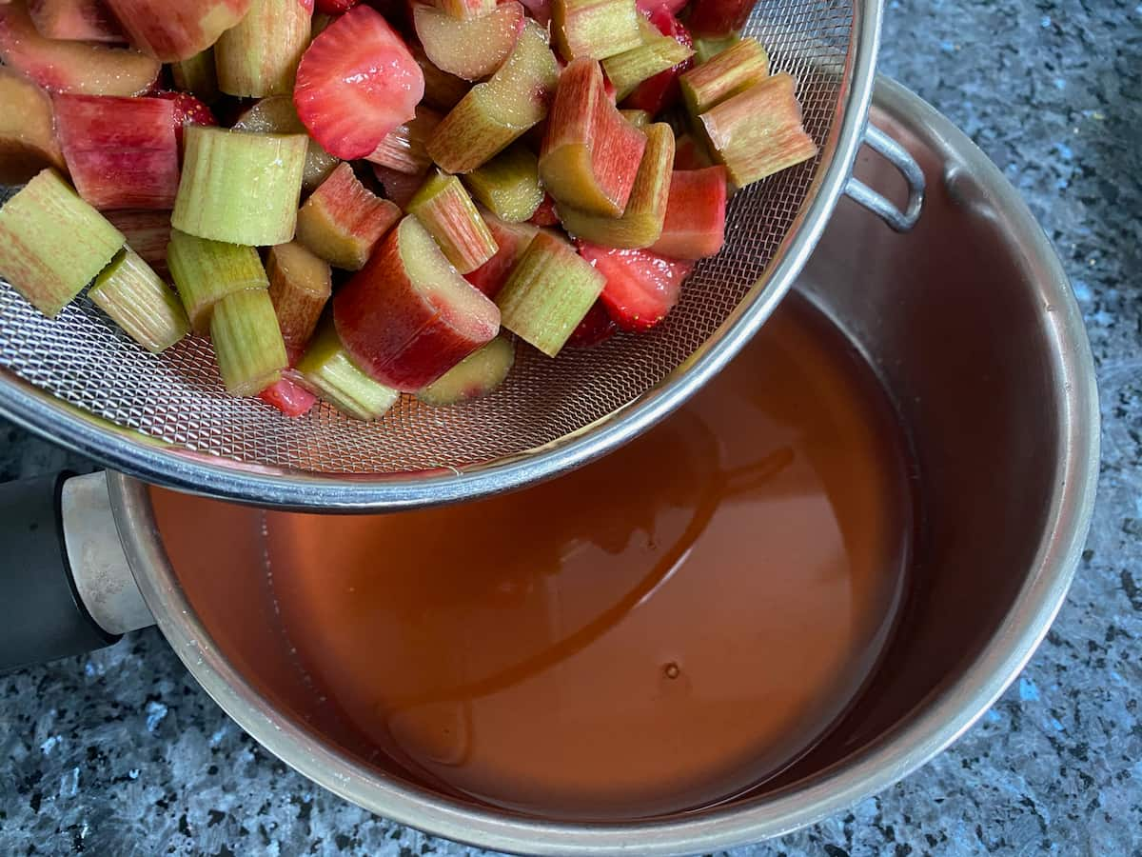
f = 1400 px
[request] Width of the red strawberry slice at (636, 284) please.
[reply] 2.0 centimetres.
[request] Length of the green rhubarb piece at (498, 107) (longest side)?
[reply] 2.7 centimetres.
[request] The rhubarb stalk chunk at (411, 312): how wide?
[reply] 2.6 centimetres.
